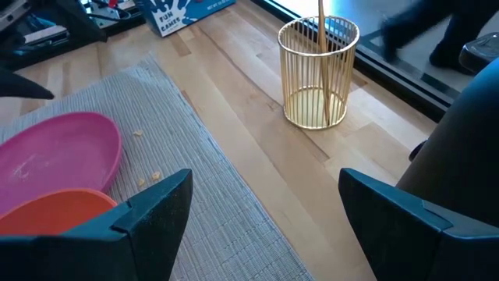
Would you say the pink plate near (61, 155) is less than 54 cm from the gripper's fingertips? Yes or no?
Answer: Yes
